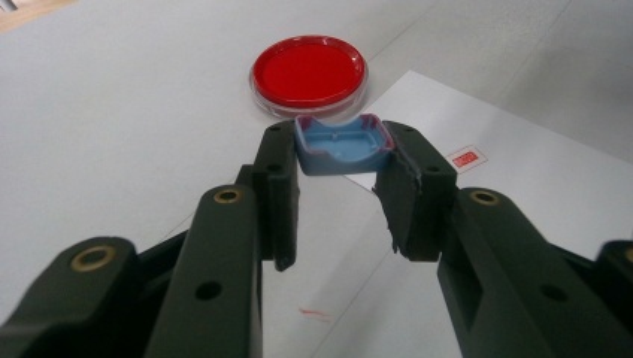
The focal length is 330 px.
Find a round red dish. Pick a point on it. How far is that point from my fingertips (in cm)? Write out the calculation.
Where the fingertips would meet: at (330, 165), depth ≈ 10.8 cm
Round red dish: at (308, 73), depth ≈ 21.8 cm
Forward = object depth − fingertip depth = 21.8 − 10.8 = 11.0 cm
Right of the fingertips ≈ -1.0 cm
Down from the fingertips ≈ -6.6 cm
Total distance = √(forward² + right² + down²) = √(11.0² + (-1.0)² + (-6.6)²) = 12.9 cm
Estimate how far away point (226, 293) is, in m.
0.045
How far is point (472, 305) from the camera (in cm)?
5.9
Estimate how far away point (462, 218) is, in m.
0.061
